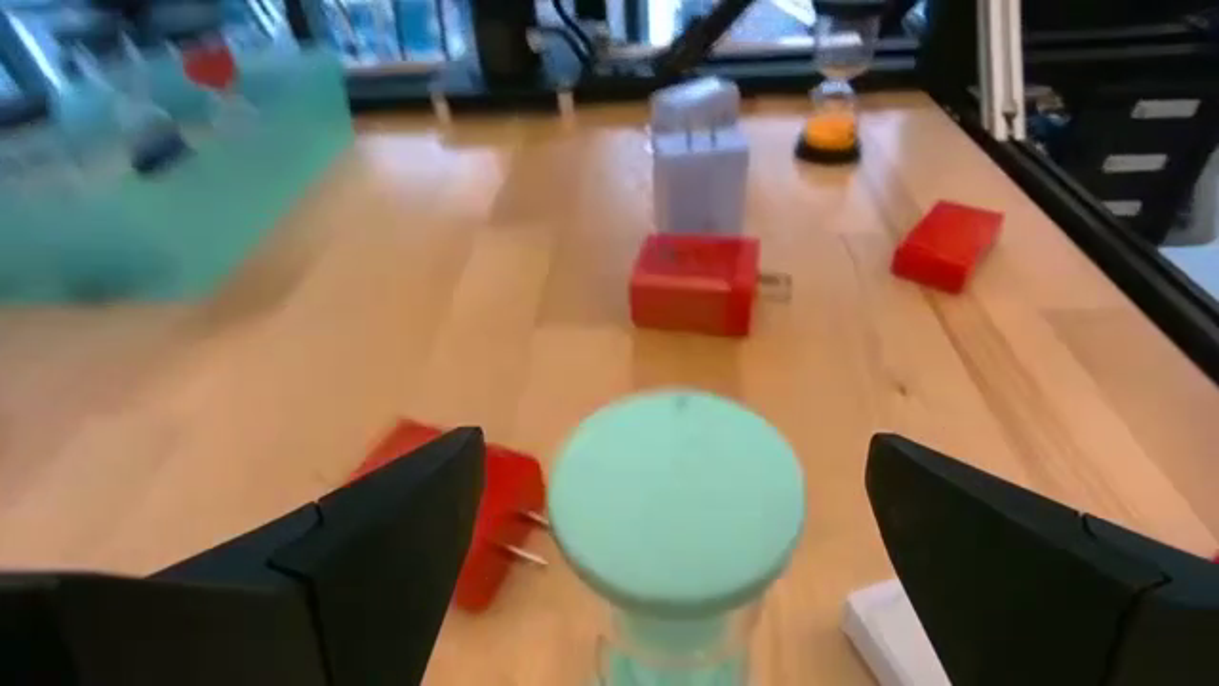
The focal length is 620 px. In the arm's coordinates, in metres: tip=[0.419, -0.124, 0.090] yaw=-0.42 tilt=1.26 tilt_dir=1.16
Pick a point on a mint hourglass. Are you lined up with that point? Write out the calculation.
Mint hourglass: pixel (680, 500)
Going straight down, the gripper lands at: (672, 457)
Offset right in the picture ≈ 0.001 m
Offset up in the picture ≈ -0.009 m
Picture right, in the arm's axes = (cos(yaw), sin(yaw)) = (cos(-0.42), sin(-0.42)) = (0.913, -0.408)
Picture up, in the arm's axes = (-sin(yaw), cos(yaw)) = (0.408, 0.913)
Move = offset right * picture right + offset up * picture up = 0.001 * (0.913, -0.408) + (-0.009) * (0.408, 0.913) = (-0.003, -0.009) m
Target = tip + move = (0.419, -0.124) + (-0.003, -0.009) = (0.416, -0.133) m
Distance to move = sqrt((-0.003)^2 + (-0.009)^2) = 0.009 m
Lined up (within 0.02 m)? 0.009 < 0.02, so yes
